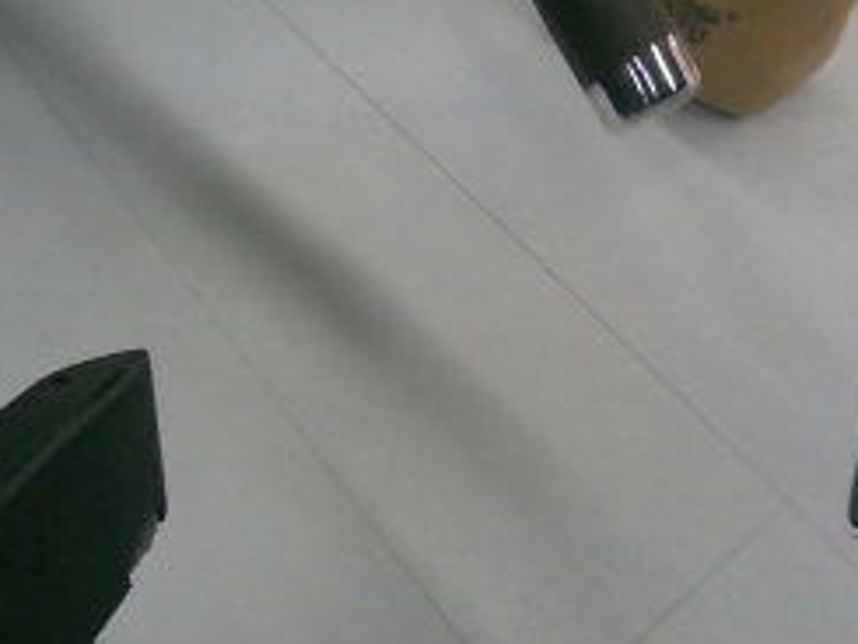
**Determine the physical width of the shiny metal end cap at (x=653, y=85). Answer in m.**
0.010 m

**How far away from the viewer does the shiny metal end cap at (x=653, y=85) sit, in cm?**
12.9 cm

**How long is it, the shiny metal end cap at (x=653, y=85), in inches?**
0.7 in

